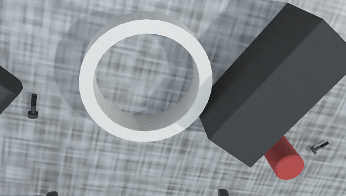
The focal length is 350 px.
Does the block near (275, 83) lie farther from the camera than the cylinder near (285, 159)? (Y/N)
N
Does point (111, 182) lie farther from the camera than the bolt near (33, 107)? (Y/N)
Y
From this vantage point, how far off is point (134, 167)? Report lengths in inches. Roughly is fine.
About 12 in from the camera.
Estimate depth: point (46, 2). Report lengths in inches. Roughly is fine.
9 in.
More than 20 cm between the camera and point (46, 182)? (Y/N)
Y
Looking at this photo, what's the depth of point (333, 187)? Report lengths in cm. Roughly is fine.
Around 35 cm.
